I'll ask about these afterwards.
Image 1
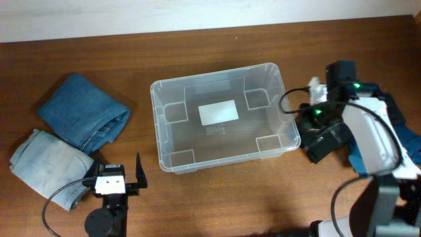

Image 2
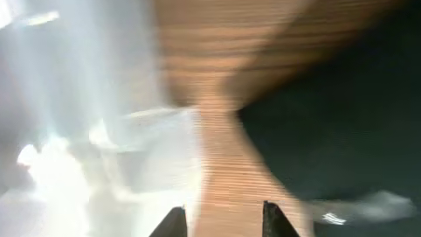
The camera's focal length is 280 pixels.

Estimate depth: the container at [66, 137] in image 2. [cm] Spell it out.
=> Twenty-four centimetres
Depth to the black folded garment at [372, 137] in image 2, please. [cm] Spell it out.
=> Eighteen centimetres
